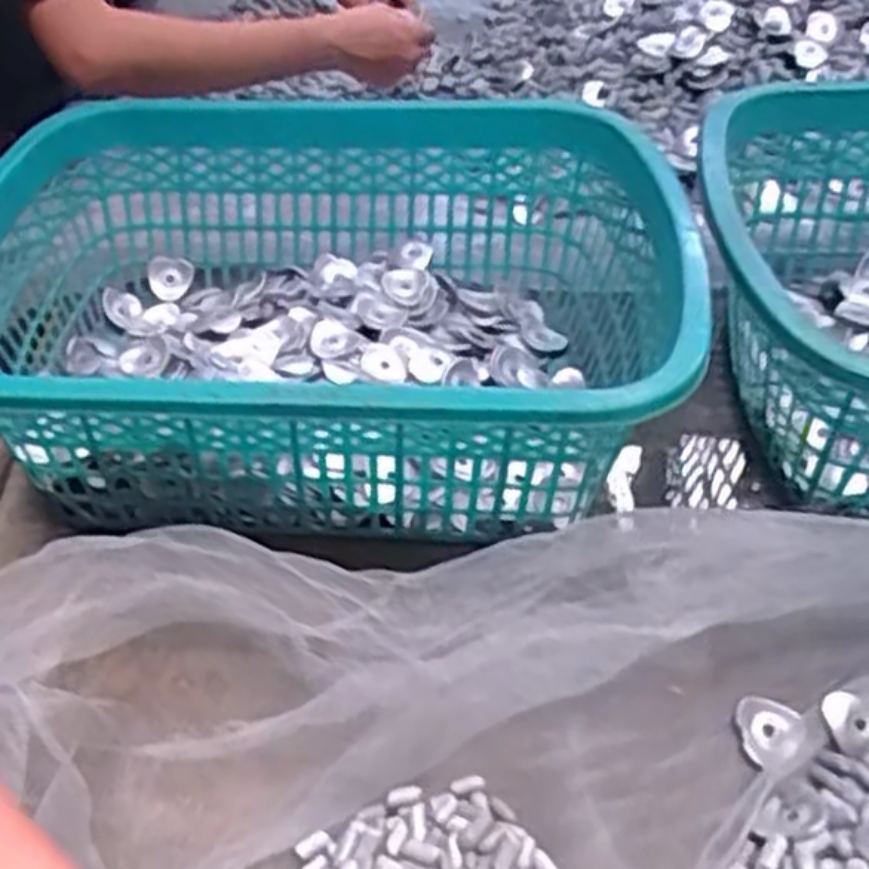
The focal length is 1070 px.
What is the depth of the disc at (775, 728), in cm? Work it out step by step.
Edge pixels: (764, 697), (764, 769)
True span ≈ 3.8 cm
Apparent span = 769 - 697 = 72 px
Depth = focal length * true span / apparent span = 1070 * 3.8 / 72 = 56.5 cm
